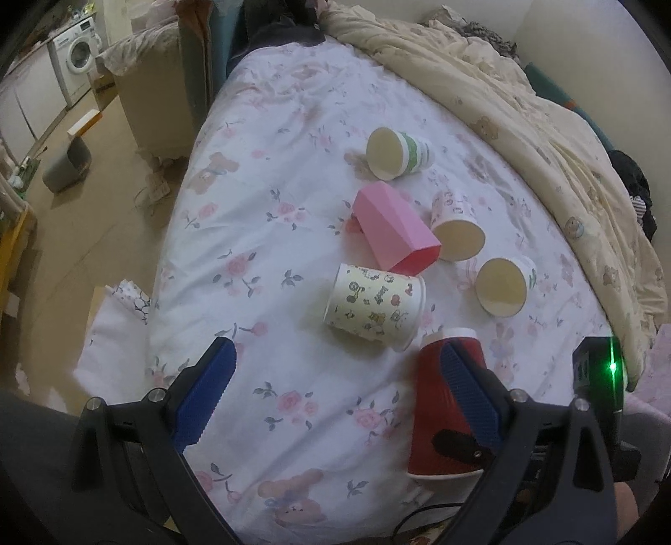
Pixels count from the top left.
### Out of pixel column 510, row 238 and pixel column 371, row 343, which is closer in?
Pixel column 371, row 343 is nearer.

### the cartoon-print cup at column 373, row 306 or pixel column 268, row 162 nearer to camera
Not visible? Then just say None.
That's the cartoon-print cup at column 373, row 306.

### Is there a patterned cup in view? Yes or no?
Yes

